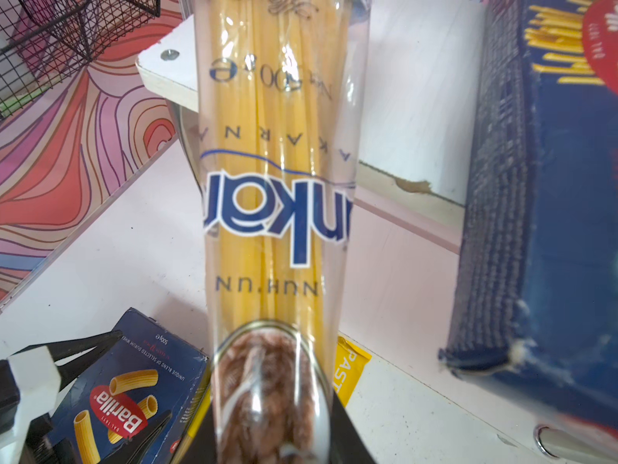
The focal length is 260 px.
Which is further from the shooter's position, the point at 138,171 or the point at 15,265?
the point at 138,171

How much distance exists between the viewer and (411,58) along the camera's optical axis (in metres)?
0.18

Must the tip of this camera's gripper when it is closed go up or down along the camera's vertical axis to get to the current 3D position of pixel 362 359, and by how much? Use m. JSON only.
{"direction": "down", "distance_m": 0.129}

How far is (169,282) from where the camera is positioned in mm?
432

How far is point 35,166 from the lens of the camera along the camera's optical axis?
0.39 meters

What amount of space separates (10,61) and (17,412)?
286 mm

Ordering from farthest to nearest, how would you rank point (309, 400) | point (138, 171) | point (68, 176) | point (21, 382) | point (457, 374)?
point (138, 171), point (68, 176), point (21, 382), point (457, 374), point (309, 400)

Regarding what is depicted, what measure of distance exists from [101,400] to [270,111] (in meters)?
0.40

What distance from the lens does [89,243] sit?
1.447 feet

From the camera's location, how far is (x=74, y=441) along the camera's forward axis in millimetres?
271

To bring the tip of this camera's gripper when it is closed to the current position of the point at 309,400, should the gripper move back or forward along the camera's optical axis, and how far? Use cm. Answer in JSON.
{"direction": "back", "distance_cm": 3.8}

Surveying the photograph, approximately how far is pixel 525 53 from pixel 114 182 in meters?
0.68

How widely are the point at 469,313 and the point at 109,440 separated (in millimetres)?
400

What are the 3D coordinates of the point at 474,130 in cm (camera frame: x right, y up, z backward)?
(8.5, 5.0, -15.2)

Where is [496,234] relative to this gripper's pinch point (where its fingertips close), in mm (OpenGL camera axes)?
(75, 49, -1)

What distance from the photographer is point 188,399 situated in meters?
0.30

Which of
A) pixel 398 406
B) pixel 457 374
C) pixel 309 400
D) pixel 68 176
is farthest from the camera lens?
pixel 68 176

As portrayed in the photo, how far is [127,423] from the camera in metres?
0.28

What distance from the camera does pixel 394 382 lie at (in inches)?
16.35

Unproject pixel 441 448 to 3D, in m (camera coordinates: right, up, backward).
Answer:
(0.177, -0.278, -0.389)

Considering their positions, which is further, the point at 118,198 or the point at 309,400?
the point at 118,198

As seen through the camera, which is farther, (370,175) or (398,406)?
(398,406)

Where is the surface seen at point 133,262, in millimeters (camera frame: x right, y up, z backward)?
(-326, -53, -439)

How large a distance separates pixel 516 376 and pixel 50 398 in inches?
9.57

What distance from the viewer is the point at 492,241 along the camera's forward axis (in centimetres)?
9.4

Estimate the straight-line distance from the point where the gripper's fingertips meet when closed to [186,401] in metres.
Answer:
0.29

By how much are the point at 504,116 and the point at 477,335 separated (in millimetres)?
91
